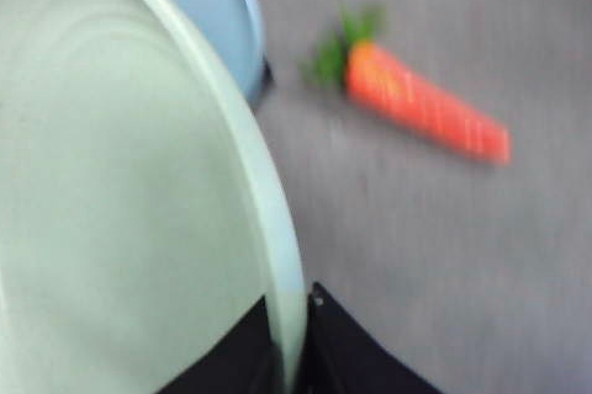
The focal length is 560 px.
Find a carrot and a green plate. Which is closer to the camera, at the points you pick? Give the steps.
Carrot: pixel (381, 84), depth ≈ 45.1 cm
Green plate: pixel (121, 225), depth ≈ 18.9 cm
Depths: 18.9 < 45.1
Answer: green plate
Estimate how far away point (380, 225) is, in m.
0.428
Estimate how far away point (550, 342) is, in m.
0.373
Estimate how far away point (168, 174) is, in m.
0.167
